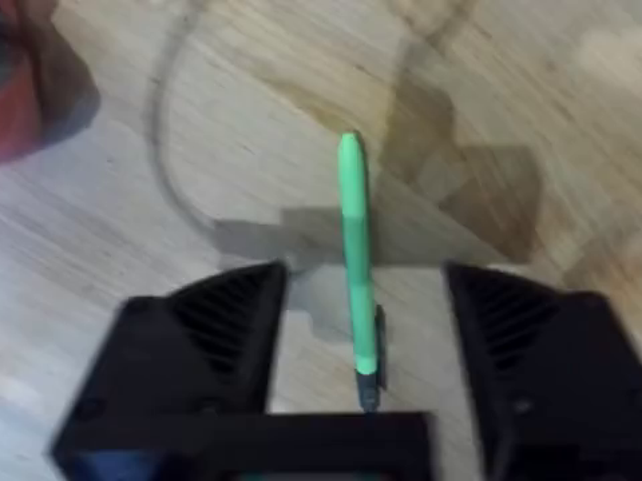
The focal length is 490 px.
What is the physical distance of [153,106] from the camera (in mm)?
187

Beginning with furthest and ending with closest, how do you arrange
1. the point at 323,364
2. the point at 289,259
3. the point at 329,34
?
the point at 323,364, the point at 289,259, the point at 329,34

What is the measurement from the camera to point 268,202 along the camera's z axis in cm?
20.0

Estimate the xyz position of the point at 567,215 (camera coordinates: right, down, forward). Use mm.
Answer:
(97, -10, 186)

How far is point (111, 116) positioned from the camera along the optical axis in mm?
191

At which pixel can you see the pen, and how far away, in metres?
(353, 241), 0.196 metres

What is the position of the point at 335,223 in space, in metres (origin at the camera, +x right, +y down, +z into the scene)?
(0.006, -0.007, 0.201)

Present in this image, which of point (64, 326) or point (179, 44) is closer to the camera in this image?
point (179, 44)

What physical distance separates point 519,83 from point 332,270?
0.344 ft

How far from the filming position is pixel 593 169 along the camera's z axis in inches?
6.92

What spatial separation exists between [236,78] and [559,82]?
11.4cm

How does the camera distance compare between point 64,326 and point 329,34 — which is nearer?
point 329,34

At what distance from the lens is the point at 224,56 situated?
175mm

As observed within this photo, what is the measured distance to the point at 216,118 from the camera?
0.19 m

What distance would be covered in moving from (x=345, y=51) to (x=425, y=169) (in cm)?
5.2

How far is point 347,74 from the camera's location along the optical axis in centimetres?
17.1

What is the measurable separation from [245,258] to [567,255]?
13.6 cm

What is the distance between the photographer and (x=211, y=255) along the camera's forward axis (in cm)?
21.7
